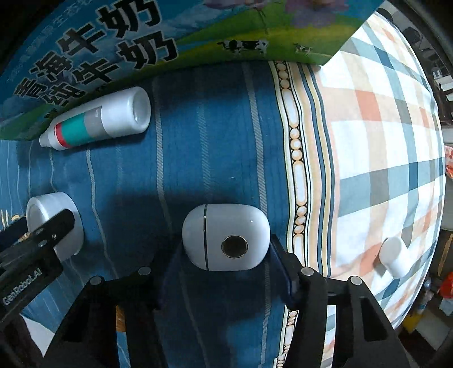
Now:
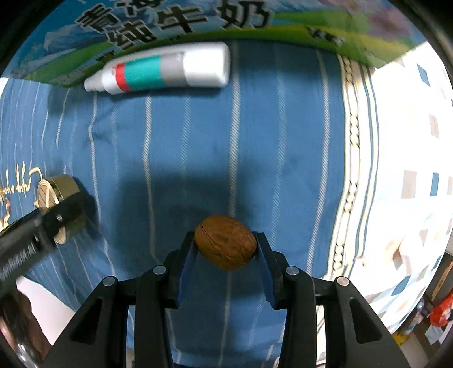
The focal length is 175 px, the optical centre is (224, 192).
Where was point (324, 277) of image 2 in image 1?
hidden
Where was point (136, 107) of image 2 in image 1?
[80, 161]
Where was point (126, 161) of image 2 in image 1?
[81, 210]
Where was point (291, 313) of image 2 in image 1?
on the gripper
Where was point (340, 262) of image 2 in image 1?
hidden
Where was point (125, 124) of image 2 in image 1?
[75, 176]
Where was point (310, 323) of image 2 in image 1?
on the gripper
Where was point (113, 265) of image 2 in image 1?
hidden
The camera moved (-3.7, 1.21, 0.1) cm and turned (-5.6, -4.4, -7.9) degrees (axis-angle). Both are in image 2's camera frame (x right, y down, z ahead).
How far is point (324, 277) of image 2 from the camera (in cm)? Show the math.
In image 1: hidden, so can't triangulate
Depth by eye ≈ 12.4 cm
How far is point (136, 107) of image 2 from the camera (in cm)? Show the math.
In image 1: (80, 161)
Lens distortion: too large to triangulate
Depth by eye ≈ 11.1 cm
